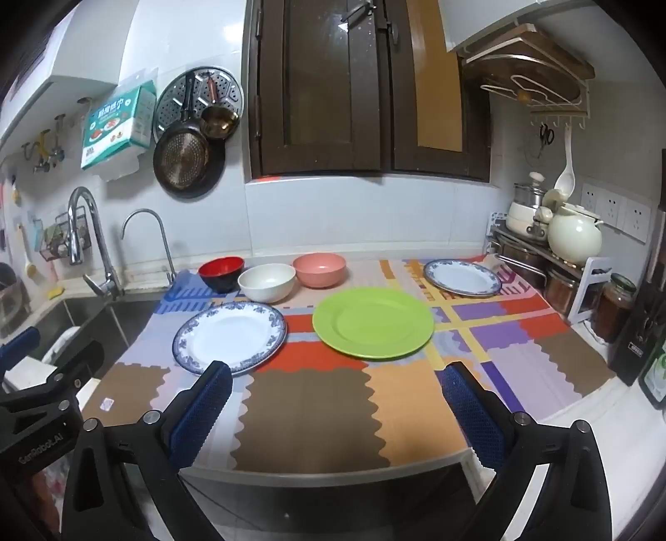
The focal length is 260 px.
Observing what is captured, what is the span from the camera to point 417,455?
236mm

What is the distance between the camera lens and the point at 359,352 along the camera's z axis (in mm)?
382

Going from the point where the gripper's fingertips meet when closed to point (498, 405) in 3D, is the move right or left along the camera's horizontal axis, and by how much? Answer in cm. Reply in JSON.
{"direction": "right", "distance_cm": 5.6}

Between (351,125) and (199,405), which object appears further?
(351,125)

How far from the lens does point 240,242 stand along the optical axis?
684mm

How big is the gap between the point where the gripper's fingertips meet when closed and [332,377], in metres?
0.246

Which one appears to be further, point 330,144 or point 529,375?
point 330,144

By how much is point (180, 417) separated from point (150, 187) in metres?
0.785

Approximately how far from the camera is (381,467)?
22.7cm

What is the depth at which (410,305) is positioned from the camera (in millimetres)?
501

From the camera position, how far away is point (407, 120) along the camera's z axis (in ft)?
2.011

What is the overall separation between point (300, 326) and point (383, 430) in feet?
0.833

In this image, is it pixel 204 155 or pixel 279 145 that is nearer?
pixel 204 155

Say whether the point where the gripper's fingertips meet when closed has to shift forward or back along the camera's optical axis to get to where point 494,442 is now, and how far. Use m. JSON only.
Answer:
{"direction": "back", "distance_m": 0.069}

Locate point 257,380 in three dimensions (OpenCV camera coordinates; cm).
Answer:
(-11.8, 13.8, 34.9)

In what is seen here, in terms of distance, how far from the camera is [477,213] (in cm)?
69.3

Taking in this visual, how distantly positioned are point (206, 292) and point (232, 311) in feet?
0.498

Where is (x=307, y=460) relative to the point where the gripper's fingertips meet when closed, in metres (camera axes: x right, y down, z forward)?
(-0.034, 0.157, 0.109)

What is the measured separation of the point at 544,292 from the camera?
0.515 meters

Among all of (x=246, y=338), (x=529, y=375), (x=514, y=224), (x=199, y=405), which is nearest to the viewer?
(x=199, y=405)

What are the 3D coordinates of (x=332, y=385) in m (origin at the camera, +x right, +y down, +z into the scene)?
(-0.007, 0.140, 0.343)

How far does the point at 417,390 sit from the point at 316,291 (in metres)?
0.336

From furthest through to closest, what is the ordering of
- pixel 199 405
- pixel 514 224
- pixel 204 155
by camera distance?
pixel 514 224 > pixel 204 155 > pixel 199 405

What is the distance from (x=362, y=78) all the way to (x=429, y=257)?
0.538 metres

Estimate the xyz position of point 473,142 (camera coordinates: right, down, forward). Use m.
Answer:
(0.443, -0.465, 0.648)

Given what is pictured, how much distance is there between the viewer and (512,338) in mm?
401

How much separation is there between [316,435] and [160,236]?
2.366 ft
